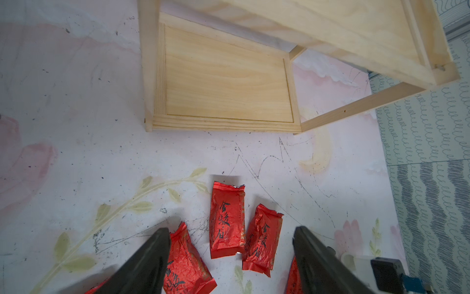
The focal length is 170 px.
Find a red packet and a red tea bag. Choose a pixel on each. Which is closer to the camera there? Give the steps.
Red packet: pixel (227, 203), depth ≈ 25.3 cm
Red tea bag: pixel (188, 278), depth ≈ 20.7 cm
Compare the depths: 20.7 < 25.3
Closer: red tea bag
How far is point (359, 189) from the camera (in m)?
0.45
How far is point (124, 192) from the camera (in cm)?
21.9
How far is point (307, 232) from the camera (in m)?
0.09
